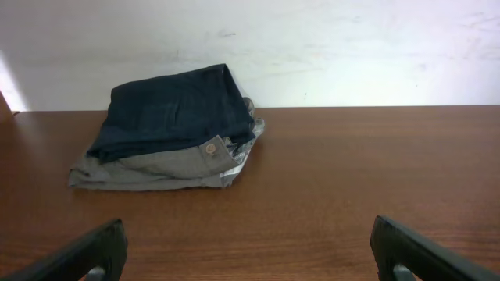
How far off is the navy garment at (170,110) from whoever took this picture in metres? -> About 0.444 m
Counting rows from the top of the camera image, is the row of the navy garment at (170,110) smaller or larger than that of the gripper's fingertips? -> Smaller
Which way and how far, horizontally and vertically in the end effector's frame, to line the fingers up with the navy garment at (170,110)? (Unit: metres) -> Left by 0.141 m and down by 0.075 m
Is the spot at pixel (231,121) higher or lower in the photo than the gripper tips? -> Higher
